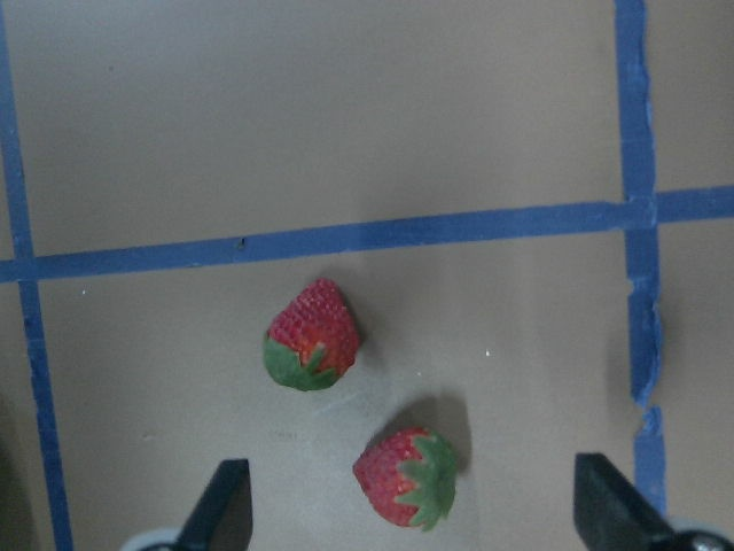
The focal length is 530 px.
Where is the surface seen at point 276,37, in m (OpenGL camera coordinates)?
(-0.033, 0.086, -0.191)

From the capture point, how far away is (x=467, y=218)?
0.182m

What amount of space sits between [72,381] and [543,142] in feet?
0.681

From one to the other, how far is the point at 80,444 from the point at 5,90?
15.1 cm

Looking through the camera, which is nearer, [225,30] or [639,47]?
[639,47]

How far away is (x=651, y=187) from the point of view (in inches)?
6.62

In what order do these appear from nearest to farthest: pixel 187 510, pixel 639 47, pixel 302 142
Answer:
pixel 639 47
pixel 302 142
pixel 187 510

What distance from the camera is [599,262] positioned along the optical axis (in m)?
0.174

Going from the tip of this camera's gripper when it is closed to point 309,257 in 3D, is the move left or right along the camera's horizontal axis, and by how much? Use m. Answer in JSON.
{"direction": "left", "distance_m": 0.034}

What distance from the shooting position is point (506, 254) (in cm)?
18.0

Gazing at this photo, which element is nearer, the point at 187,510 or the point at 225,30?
the point at 225,30

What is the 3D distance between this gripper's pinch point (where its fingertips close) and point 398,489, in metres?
0.011

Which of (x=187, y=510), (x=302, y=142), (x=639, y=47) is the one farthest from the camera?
(x=187, y=510)

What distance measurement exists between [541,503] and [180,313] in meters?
0.150

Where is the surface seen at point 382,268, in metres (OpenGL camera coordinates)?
(0.005, 0.003, -0.190)

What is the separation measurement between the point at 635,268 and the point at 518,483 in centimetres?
8.3

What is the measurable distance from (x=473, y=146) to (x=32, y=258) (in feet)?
0.606

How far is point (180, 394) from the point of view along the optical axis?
0.212 m

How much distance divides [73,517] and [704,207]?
0.891ft

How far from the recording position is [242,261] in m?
0.202

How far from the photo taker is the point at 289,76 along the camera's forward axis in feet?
0.627

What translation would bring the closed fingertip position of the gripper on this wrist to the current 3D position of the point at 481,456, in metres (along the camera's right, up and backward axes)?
(0.027, -0.005, -0.027)

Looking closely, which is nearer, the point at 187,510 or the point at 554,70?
the point at 554,70

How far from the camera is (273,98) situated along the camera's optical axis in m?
0.193

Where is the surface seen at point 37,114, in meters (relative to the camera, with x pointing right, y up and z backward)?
(-0.135, 0.067, -0.216)

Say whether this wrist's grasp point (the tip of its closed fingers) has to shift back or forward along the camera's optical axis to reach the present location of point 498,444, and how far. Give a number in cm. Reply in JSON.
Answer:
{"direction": "forward", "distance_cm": 2.6}

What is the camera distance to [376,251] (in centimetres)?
19.0
